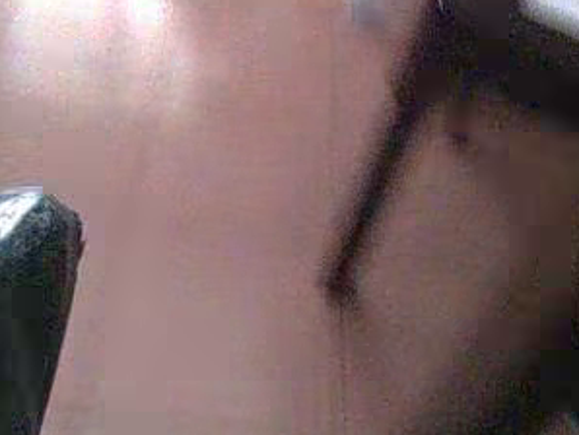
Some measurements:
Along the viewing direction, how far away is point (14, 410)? 8.0 cm
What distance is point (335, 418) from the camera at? 92.9 cm
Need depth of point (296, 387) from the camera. 94.5 cm
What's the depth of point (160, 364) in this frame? 93.0 cm
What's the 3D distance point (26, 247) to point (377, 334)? 95.2 cm
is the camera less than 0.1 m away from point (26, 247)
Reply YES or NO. YES
